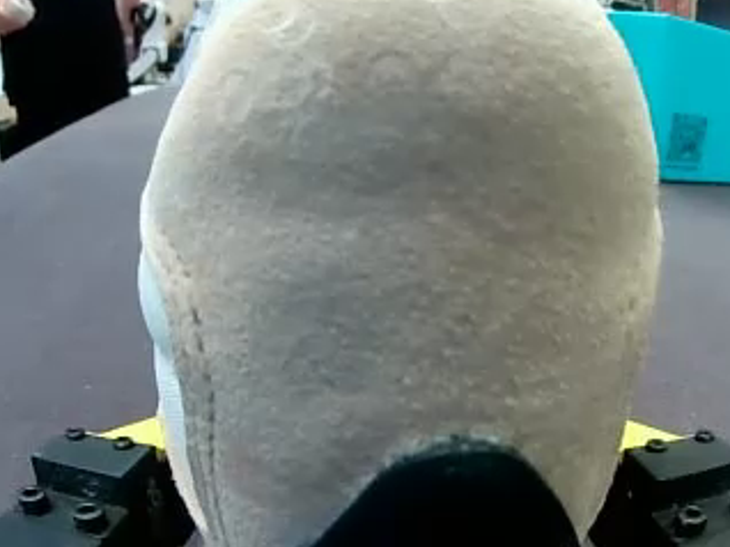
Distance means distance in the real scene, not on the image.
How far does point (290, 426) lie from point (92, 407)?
12.6 centimetres

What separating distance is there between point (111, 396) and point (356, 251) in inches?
5.53

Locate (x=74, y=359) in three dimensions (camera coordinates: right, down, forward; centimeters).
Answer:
(-11.5, 3.6, 16.4)

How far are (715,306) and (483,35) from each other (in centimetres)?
21.6

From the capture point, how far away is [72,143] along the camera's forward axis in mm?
477

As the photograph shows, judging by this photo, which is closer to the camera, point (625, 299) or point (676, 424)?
point (625, 299)

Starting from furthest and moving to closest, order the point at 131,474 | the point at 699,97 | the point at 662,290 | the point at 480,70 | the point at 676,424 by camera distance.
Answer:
the point at 699,97
the point at 662,290
the point at 676,424
the point at 131,474
the point at 480,70

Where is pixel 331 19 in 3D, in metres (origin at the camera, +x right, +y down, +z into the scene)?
(-0.004, -0.027, 0.046)

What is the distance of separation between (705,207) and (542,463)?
35.0cm

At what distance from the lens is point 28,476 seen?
11.3 centimetres

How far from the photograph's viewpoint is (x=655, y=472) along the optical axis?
6.5cm

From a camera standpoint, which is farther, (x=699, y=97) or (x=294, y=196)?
(x=699, y=97)

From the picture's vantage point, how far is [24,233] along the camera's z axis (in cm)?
26.4

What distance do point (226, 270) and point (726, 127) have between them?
444mm

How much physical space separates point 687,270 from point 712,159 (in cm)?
19.9

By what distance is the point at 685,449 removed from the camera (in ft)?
0.232

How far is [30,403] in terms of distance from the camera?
5.52 inches

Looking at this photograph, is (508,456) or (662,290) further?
(662,290)

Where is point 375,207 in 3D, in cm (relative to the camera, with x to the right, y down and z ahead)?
(0.1, -0.7, 4.9)

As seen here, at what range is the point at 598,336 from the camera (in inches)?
2.14

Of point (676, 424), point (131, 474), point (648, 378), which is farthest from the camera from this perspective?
point (648, 378)

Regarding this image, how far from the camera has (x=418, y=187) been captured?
49 mm

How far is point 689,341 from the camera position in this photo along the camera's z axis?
0.555 ft
